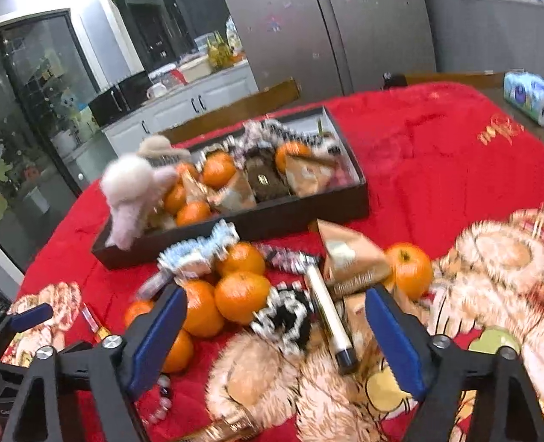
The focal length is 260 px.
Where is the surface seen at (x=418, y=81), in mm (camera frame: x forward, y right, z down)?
(490, 346, -330)

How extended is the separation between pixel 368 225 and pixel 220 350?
0.154m

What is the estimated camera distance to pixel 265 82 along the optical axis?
110.3 centimetres

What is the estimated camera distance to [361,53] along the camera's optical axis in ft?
3.110

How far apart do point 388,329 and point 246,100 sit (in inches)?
29.53

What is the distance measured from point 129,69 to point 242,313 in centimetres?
234.6

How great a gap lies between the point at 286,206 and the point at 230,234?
50 millimetres

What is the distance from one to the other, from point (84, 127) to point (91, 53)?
0.694 m

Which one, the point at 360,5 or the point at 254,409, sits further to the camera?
the point at 360,5

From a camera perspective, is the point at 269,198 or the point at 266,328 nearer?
the point at 266,328

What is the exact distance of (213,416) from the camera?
13.2cm

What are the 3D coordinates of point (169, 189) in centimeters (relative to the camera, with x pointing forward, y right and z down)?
(29.8, -12.4, -3.8)

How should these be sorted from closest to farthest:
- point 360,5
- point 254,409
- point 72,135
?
1. point 254,409
2. point 360,5
3. point 72,135

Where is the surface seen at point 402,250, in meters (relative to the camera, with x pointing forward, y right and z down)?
(0.153, 0.083, 0.019)

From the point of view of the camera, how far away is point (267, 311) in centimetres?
14.2

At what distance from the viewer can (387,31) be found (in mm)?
855

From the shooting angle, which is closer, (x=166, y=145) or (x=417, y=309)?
(x=417, y=309)

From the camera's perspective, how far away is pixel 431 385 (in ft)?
0.166

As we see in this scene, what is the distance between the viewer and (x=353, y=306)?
14.7cm

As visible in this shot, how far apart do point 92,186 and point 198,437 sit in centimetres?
67.7

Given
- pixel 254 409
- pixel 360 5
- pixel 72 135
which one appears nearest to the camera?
pixel 254 409

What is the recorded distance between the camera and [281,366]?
0.494ft

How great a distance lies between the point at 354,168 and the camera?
0.236 metres
